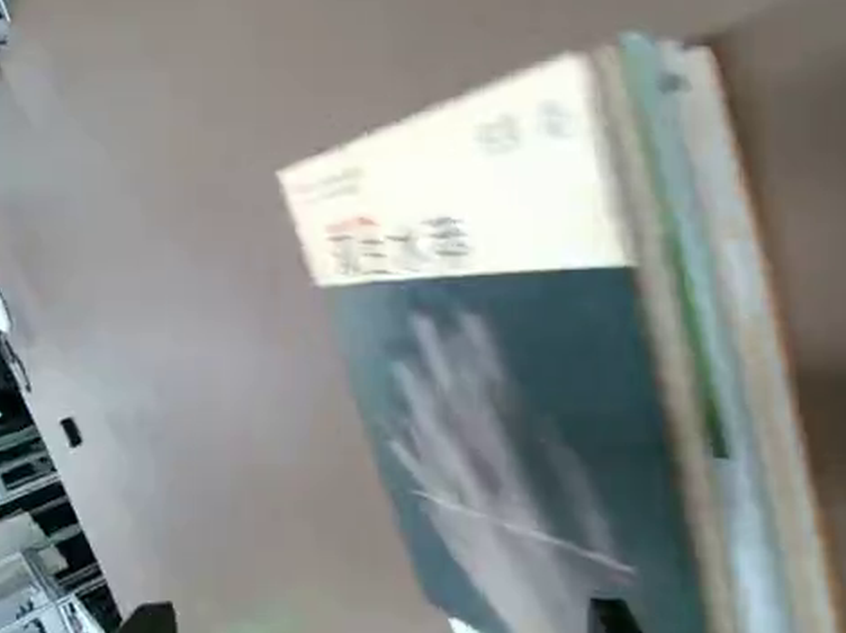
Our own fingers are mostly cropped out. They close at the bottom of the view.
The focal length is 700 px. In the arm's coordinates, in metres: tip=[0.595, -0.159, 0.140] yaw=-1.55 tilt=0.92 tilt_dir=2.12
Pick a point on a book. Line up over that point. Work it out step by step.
Book: at (510, 267)
Where the gripper would land: (602, 454)
Gap right in the image ~ -0.038 m
Gap up in the image ~ 0.047 m
Image right, in the arm's axes = (cos(yaw), sin(yaw)) = (cos(-1.55), sin(-1.55)) = (0.021, -1.000)
Image up, in the arm's axes = (-sin(yaw), cos(yaw)) = (1.000, 0.021)
Move = gap right * image right + gap up * image up = -0.038 * (0.021, -1.000) + 0.047 * (1.000, 0.021) = (0.046, 0.039) m
New position = tip + move = (0.595, -0.159) + (0.046, 0.039) = (0.641, -0.120) m
Distance to move = sqrt(0.046**2 + 0.039**2) = 0.060 m
Lined up already (within 0.02 m)? 0.060 >= 0.02, so no
